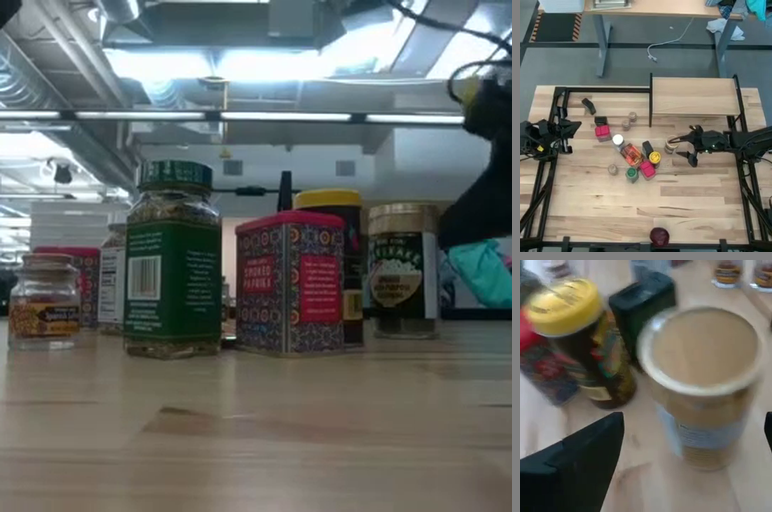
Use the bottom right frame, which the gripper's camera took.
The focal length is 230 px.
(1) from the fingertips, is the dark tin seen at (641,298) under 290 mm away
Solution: yep
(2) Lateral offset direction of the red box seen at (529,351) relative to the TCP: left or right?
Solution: left
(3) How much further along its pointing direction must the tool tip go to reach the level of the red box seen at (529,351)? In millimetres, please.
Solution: 81 mm
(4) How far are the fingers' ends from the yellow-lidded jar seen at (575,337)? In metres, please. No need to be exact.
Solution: 0.10 m
